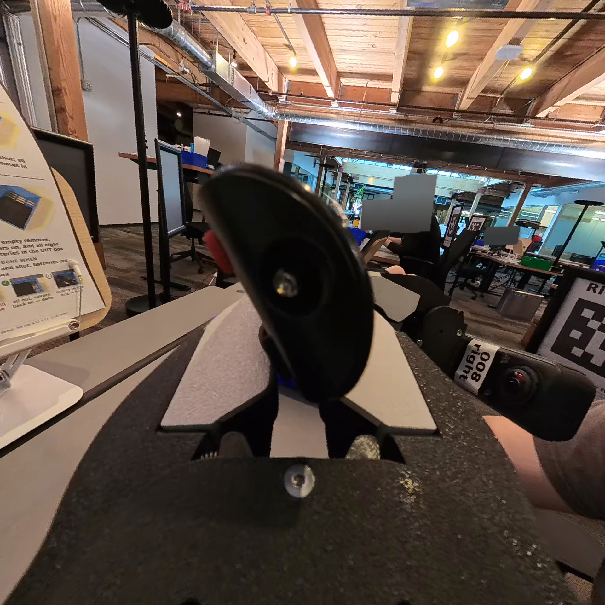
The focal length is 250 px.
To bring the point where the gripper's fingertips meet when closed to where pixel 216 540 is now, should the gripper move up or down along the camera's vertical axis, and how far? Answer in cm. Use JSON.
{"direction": "down", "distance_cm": 4.7}

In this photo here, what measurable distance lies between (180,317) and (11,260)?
40.4cm

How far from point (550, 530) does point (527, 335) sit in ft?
10.17

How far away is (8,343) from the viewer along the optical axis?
29.0cm

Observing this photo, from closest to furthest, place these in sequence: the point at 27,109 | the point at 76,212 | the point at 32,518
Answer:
the point at 32,518 < the point at 76,212 < the point at 27,109

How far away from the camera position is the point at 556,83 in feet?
13.13

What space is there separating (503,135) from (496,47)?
6.034ft

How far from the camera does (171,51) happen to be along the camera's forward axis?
4717 mm

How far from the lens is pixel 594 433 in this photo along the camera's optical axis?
0.27m

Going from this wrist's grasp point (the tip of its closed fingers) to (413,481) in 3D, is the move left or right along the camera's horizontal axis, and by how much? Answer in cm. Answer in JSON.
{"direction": "right", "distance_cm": 2.3}

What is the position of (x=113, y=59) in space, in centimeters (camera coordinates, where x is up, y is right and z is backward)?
(388.4, -301.9, -405.0)

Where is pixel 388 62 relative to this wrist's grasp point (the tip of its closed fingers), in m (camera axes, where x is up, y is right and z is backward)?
(4.068, 1.463, -4.162)

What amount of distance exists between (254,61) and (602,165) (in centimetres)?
641.4

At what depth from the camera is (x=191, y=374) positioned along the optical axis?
76mm

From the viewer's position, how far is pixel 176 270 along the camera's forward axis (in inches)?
123.39

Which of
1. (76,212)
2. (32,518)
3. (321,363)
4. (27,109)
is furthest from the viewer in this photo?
(27,109)

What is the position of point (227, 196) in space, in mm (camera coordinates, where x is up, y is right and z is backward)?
(20, -14, -48)

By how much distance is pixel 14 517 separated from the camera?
25.9 cm

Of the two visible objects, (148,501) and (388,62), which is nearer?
(148,501)

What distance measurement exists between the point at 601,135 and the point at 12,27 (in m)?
8.20

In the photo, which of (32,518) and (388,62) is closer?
(32,518)

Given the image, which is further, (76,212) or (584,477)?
(76,212)

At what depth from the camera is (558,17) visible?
222.5 centimetres

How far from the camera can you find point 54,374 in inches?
17.26

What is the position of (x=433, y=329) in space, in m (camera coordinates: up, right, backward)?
(-0.022, 0.105, -0.204)

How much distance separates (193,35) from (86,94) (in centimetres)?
194.4

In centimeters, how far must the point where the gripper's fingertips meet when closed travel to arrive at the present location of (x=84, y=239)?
41.3
